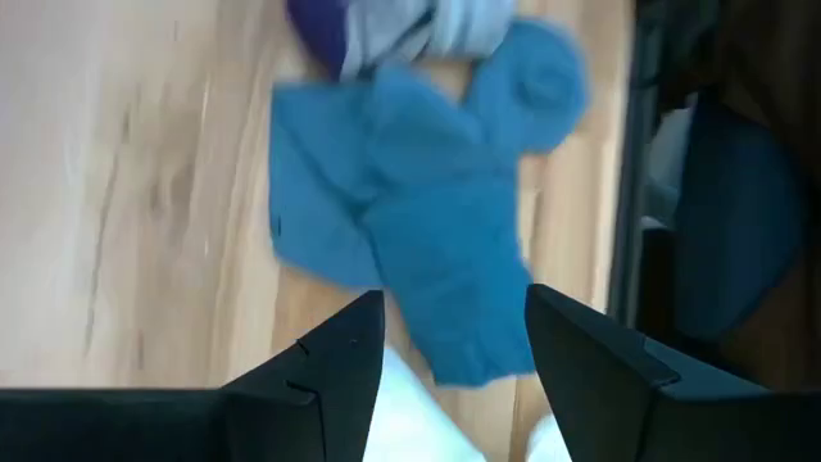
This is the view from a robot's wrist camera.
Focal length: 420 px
How far away is the grey-blue sock seen at column 436, row 258 from the hand's fingertips? Use a full sentence.
Measured at the fingertips, my distance to the grey-blue sock seen at column 436, row 258 is 78 mm.
